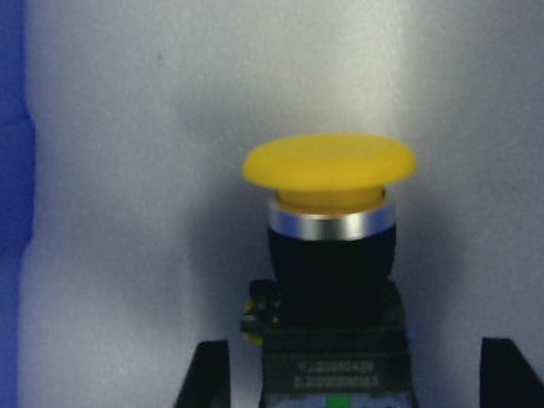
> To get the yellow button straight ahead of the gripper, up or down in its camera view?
up
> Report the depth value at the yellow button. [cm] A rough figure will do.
14 centimeters
